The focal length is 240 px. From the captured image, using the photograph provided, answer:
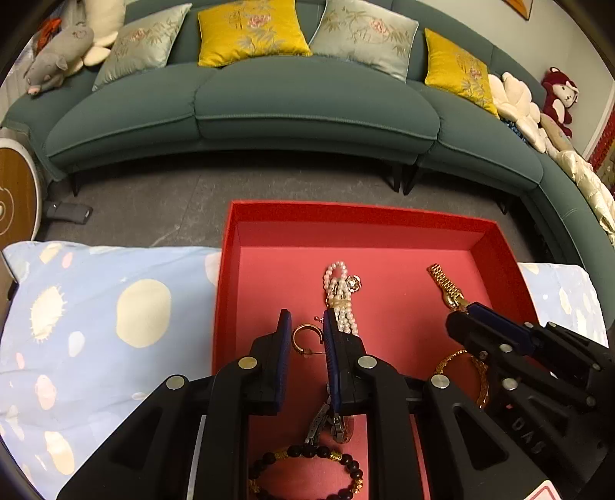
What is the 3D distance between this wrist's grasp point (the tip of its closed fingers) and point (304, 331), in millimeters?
28

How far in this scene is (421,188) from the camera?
90.8 cm

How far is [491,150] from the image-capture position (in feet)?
1.906

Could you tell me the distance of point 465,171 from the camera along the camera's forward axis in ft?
2.219

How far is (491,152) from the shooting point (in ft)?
1.917

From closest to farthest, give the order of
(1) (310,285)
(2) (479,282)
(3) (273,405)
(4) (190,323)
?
(3) (273,405)
(4) (190,323)
(1) (310,285)
(2) (479,282)

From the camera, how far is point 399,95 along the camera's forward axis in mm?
552

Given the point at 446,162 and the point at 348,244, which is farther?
the point at 446,162

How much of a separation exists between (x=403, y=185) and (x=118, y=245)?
105.9 centimetres

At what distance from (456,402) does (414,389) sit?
1.8cm

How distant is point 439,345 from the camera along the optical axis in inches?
6.24

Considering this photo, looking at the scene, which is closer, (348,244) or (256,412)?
(256,412)

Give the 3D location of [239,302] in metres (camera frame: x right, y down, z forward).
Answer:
(-0.048, 0.030, 0.158)

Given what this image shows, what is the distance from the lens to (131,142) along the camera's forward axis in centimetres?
49.3

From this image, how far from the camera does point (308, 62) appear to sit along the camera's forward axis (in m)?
0.589

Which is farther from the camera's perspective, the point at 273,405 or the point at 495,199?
the point at 495,199

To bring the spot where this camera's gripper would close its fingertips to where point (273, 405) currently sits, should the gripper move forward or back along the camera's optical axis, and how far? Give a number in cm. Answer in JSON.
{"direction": "back", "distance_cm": 6.9}

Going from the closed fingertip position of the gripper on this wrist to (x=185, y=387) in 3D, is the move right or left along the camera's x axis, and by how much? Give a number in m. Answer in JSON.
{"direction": "left", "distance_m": 0.039}

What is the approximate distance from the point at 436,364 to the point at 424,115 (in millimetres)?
684

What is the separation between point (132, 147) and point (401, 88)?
0.865 m

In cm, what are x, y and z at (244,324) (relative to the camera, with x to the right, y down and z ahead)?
(-4.3, 4.4, 15.0)

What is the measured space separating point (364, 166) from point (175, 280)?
3.034 feet

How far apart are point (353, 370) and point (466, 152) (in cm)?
80.3

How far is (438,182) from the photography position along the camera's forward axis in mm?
962

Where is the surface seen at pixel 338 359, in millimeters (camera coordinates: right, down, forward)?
(11, 37, 81)

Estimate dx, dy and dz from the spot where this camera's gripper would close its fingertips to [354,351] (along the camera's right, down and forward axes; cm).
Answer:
(1.8, 0.1, -4.4)

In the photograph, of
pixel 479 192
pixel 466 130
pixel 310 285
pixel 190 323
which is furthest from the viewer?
pixel 479 192
